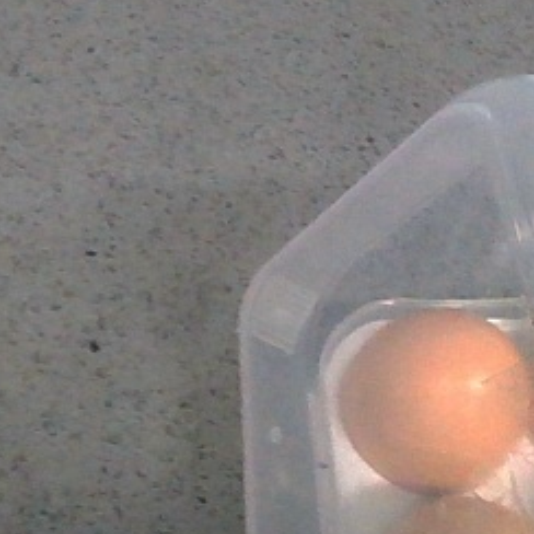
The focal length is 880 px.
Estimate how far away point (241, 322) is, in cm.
26.4
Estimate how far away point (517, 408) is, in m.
0.195
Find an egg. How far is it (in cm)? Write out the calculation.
Position in the image: (432, 392)
Edges: (370, 465), (502, 333)
Size in pixels = √((502 − 370)² + (465 − 333)²) = 187 px
True size ≈ 4.2 cm
Depth = focal length × true size / size in pixels = 880 × 4.2 / 187 = 19.8 cm
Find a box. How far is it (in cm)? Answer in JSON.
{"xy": [456, 530], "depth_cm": 17.5}
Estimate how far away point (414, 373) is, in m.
0.193
